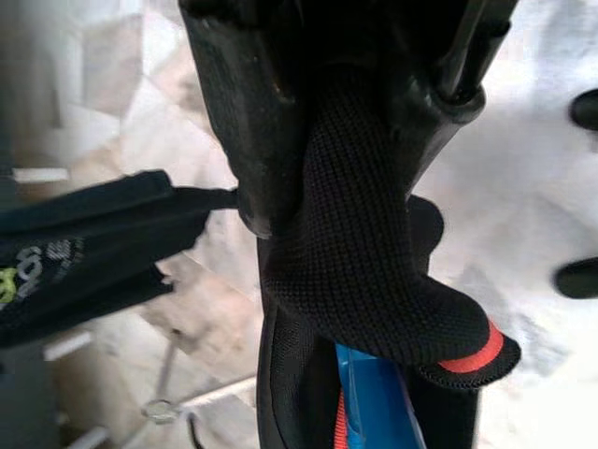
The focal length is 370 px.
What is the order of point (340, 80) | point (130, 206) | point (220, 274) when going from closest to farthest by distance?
point (340, 80)
point (130, 206)
point (220, 274)

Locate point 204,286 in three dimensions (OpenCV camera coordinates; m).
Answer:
(-0.259, 0.153, 1.040)

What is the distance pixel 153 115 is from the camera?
1.015 metres

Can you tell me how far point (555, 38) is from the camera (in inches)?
24.22

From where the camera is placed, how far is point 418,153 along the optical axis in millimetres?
64

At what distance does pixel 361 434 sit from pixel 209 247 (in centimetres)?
96.9

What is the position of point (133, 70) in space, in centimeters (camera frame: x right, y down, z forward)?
(-44.8, -43.8, 101.8)

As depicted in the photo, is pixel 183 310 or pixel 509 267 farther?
pixel 183 310

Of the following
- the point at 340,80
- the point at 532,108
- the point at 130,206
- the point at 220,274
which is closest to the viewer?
the point at 340,80

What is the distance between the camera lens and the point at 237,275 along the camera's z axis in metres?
0.985

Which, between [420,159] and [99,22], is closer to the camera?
[420,159]

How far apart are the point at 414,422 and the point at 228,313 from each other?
3.237ft

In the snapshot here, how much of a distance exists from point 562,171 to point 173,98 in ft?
2.914

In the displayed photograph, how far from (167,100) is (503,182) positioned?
0.823 meters

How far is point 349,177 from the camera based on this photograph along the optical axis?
55 mm

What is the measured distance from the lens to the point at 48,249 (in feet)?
1.558

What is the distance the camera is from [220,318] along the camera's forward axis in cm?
103.3

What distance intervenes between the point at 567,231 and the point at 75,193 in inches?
30.44

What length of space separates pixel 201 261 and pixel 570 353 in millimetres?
856

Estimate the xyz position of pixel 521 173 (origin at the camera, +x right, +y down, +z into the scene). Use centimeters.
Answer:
(40.1, -10.3, 66.6)

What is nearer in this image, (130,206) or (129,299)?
(130,206)

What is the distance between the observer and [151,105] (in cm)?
101.1

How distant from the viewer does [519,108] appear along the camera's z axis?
0.649 metres
